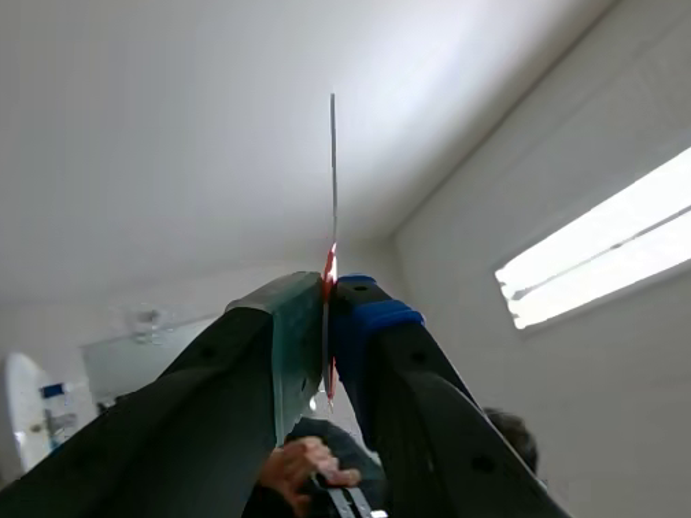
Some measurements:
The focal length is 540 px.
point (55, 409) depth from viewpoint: 2.23 meters.
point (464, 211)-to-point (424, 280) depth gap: 0.38 meters.
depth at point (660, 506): 1.62 meters.
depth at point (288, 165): 1.86 meters.
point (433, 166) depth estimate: 2.20 meters.
